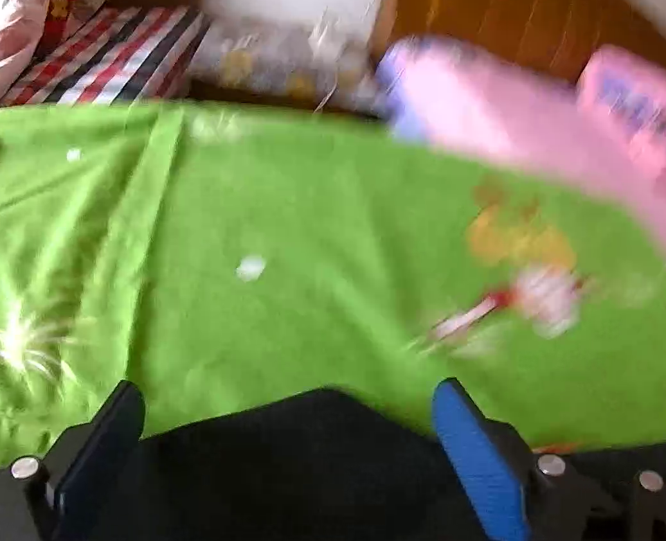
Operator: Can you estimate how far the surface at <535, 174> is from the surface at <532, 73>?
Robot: Estimated: 116.6 cm.
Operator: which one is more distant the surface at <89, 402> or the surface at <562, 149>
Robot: The surface at <562, 149>, it's more distant.
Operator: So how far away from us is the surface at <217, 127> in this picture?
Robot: It's 26.8 cm away.
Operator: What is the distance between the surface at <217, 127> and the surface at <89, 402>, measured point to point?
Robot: It comes to 21.0 cm.
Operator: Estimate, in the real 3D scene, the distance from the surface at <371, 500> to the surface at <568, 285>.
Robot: Roughly 23.5 cm.
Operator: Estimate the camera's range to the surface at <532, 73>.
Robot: Its depth is about 120.5 cm.
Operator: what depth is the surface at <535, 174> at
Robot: 37.7 cm from the camera.
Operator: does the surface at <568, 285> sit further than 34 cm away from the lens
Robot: no
